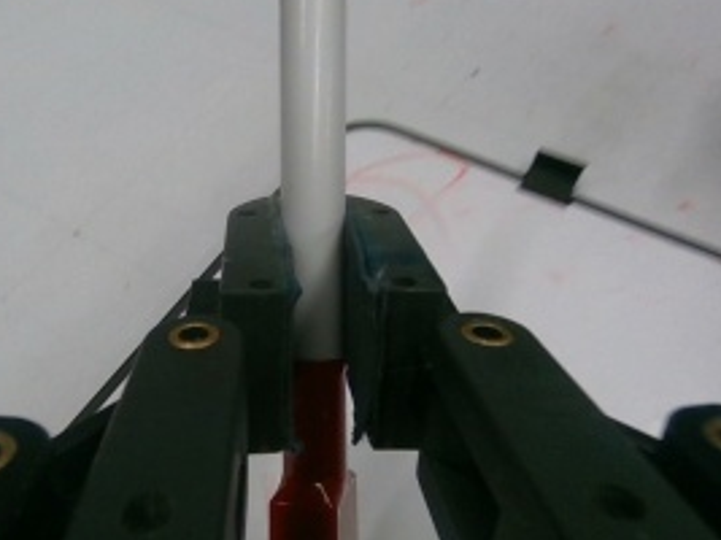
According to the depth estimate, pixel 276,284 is 7.7 cm from the camera.
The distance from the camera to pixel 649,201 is 20.9 cm.
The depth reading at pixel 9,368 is 14.6 cm.
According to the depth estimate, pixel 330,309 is 9.5 cm from the camera.
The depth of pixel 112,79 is 22.3 cm.
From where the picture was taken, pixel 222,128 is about 21.2 cm away.
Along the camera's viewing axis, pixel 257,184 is 19.6 cm out.
